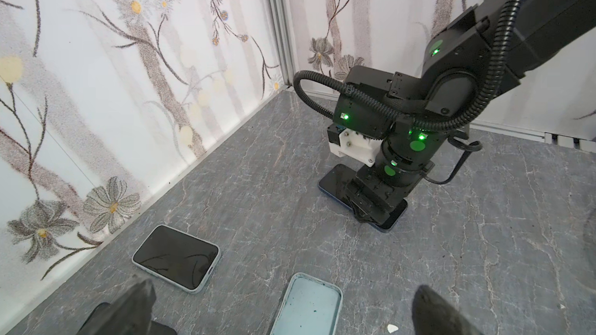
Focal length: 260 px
State whether the dark phone @ (175,255) appears left or right of the gripper. Measured against the claw, the dark phone @ (175,255) lies left.
Determine the axial distance between the fingertips and the dark phone @ (175,255). The forward offset of the dark phone @ (175,255) from the gripper's fingertips along the gripper's axis is 25.3 cm.
